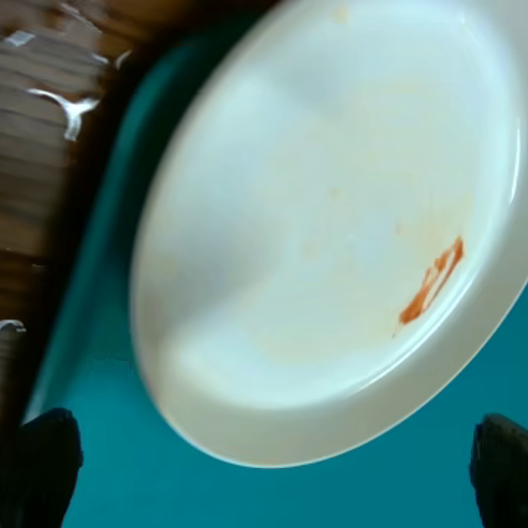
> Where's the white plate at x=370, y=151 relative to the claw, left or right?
Right
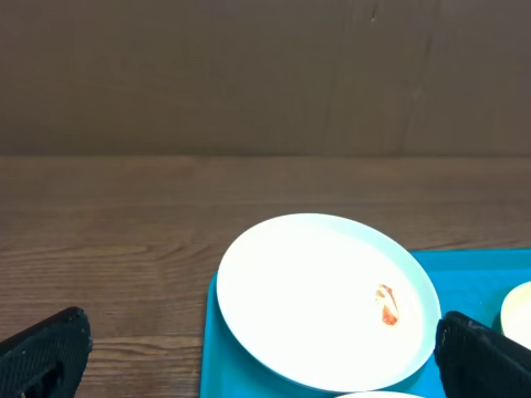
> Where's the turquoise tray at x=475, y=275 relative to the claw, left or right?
Right
